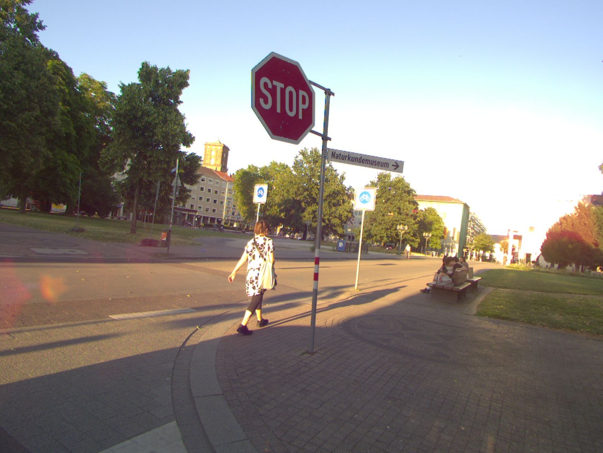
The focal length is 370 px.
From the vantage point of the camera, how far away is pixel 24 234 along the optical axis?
1581 centimetres

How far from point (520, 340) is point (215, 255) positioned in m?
14.1

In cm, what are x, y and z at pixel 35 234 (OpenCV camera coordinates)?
(-1163, 35, 1638)

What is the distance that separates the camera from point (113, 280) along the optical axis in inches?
320

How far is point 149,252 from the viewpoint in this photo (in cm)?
1550

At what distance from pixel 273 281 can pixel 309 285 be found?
6.26m

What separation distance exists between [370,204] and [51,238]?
43.4 ft

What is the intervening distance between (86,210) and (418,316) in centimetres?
5745

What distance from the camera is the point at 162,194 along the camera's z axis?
65.4 ft

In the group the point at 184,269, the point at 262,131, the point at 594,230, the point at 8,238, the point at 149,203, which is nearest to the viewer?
the point at 262,131

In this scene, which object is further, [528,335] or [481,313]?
[481,313]

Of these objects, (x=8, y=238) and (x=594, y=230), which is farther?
(x=594, y=230)

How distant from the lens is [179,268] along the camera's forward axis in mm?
11554

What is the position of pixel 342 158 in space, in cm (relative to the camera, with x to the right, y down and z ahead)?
(52, -82, 470)

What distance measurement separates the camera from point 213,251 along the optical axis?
19640mm

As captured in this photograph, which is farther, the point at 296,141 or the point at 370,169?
the point at 370,169

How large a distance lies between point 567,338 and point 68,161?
123ft

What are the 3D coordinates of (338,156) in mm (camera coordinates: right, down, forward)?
(461, -840, 4692)

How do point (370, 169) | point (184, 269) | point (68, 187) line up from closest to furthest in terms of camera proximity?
point (370, 169) < point (184, 269) < point (68, 187)

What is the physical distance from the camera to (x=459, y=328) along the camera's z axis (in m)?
7.22

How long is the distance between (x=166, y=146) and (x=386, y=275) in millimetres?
13166

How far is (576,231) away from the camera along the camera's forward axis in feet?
240

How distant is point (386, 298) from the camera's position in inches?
404
